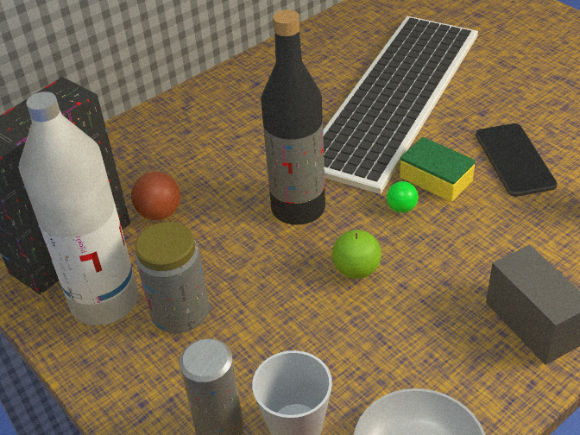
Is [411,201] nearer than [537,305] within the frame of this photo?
No

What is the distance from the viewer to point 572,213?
1.155 metres

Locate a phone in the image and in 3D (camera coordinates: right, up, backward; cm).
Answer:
(515, 160), at (32.4, 8.2, -122.6)

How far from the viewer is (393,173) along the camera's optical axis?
4.030 feet

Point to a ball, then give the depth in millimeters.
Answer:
[155,195], 1142 millimeters

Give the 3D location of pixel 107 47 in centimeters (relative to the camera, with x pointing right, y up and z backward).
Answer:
(-27.3, 25.5, -128.4)

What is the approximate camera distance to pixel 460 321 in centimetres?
103.5

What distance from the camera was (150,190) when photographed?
3.749 feet

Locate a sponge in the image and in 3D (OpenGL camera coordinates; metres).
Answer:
(437, 168), at (0.202, 0.067, -1.176)

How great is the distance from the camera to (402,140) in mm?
1259

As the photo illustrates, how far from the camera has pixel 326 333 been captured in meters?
1.033

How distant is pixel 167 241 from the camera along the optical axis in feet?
3.209

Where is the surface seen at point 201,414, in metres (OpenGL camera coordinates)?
(-0.091, -0.202, -0.879)

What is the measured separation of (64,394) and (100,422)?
0.062 meters

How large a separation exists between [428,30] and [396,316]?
2.020ft

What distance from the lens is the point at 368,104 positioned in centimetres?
132.4

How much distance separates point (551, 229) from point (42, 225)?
649 millimetres

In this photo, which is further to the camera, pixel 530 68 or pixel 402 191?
pixel 530 68

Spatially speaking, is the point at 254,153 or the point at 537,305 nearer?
the point at 537,305

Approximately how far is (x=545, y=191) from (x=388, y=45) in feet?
1.335

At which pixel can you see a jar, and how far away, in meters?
[172, 277], 0.968 meters
